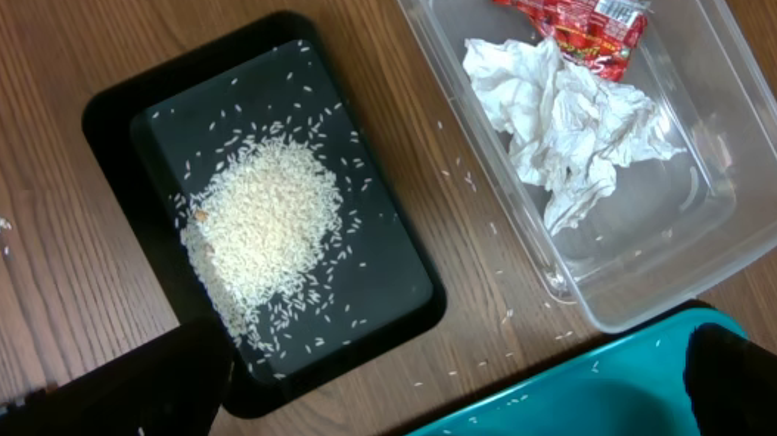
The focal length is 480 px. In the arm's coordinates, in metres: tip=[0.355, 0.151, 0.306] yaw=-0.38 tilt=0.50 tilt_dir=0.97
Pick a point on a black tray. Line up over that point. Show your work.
Black tray: at (391, 290)
Going straight down, the gripper lands at: (415, 226)
Error right in the picture ≈ -0.020 m
Error up in the picture ≈ -0.053 m
Picture right, in the arm's axes = (cos(yaw), sin(yaw)) = (cos(-0.38), sin(-0.38)) = (0.929, -0.371)
Picture up, in the arm's axes = (-sin(yaw), cos(yaw)) = (0.371, 0.929)
Move = error right * picture right + error up * picture up = -0.020 * (0.929, -0.371) + (-0.053) * (0.371, 0.929) = (-0.038, -0.042) m
Goal = tip + move = (0.355, 0.151) + (-0.038, -0.042) = (0.317, 0.109) m
Length of the move = sqrt((-0.038)^2 + (-0.042)^2) = 0.057 m
Lined up to begin with (within 0.02 m)? 0.057 >= 0.02, so no
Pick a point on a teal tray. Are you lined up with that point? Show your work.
Teal tray: at (611, 394)
Going straight down, the gripper lands at: (415, 226)
Error right in the picture ≈ 0.170 m
Error up in the picture ≈ -0.145 m
Picture right, in the arm's axes = (cos(yaw), sin(yaw)) = (cos(-0.38), sin(-0.38)) = (0.929, -0.371)
Picture up, in the arm's axes = (-sin(yaw), cos(yaw)) = (0.371, 0.929)
Move = error right * picture right + error up * picture up = 0.170 * (0.929, -0.371) + (-0.145) * (0.371, 0.929) = (0.104, -0.198) m
Goal = tip + move = (0.355, 0.151) + (0.104, -0.198) = (0.459, -0.047) m
Length of the move = sqrt(0.104^2 + (-0.198)^2) = 0.224 m
Lined up (within 0.02 m)? 0.224 >= 0.02, so no
